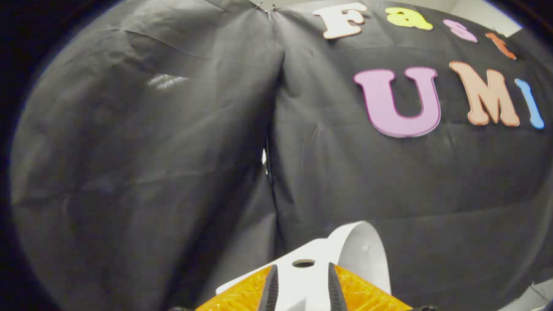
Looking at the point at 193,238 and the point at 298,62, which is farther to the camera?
the point at 298,62

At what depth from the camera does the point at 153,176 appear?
1.058 ft

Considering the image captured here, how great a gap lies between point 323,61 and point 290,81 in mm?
171

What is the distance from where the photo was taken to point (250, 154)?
0.585m

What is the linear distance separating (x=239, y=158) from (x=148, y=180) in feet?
0.858

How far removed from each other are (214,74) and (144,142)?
27.9cm

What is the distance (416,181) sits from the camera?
52.9cm

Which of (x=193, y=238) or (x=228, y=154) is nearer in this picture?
(x=193, y=238)

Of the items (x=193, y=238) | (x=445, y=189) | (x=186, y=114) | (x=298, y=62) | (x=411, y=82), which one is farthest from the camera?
(x=298, y=62)

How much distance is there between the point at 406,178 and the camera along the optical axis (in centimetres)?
54.6

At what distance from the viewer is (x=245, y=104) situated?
1.827 feet

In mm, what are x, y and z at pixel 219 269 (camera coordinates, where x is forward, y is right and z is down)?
(391, -149, 298)

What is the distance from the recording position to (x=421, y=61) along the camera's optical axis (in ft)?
1.737

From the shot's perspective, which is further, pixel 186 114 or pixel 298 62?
pixel 298 62

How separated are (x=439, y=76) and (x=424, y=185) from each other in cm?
47.7

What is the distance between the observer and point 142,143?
12.71 inches

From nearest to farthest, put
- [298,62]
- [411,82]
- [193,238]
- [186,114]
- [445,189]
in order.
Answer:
[193,238]
[186,114]
[445,189]
[411,82]
[298,62]

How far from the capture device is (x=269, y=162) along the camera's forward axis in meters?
0.685

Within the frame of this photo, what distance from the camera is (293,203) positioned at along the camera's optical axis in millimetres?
637

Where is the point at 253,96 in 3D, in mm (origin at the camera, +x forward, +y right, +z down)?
(589, -73, -207)

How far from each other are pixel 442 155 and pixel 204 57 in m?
0.803

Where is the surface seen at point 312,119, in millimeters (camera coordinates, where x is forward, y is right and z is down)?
(698, 124, -150)

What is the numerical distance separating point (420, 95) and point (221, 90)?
631mm
